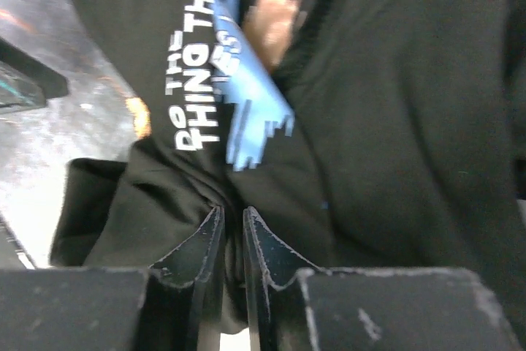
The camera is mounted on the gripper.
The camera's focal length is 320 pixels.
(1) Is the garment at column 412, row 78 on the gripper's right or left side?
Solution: From what I can see, right.
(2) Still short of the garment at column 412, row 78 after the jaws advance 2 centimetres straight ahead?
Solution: Yep.
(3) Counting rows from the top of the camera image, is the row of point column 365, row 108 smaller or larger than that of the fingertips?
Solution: The row number is smaller for point column 365, row 108.
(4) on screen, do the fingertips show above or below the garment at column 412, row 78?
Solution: In the picture, the fingertips are below the garment at column 412, row 78.
